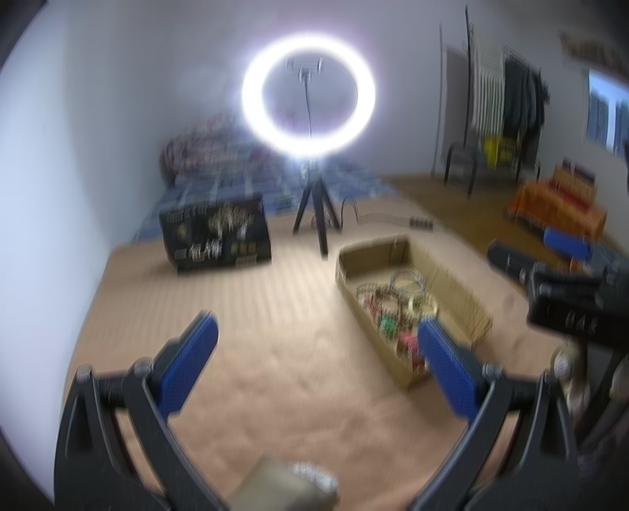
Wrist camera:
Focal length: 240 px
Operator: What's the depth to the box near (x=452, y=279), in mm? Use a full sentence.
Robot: Along the camera's viewing axis, the box near (x=452, y=279) is 369 mm out.
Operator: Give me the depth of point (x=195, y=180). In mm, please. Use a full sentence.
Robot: Point (x=195, y=180) appears at a camera distance of 1100 mm.
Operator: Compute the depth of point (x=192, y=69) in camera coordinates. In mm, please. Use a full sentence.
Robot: The camera sees point (x=192, y=69) at a depth of 1059 mm.
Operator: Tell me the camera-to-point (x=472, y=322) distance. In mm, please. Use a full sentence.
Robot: Measured from the camera, point (x=472, y=322) is 322 mm away.
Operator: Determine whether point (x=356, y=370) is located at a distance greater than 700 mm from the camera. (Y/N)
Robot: N
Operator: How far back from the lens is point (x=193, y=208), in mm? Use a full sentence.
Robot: Relative to the camera, point (x=193, y=208) sits at a depth of 448 mm.
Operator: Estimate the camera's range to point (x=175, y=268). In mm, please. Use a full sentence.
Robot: In this image, the depth of point (x=175, y=268) is roughly 510 mm.
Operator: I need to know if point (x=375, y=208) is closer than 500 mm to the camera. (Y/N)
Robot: N
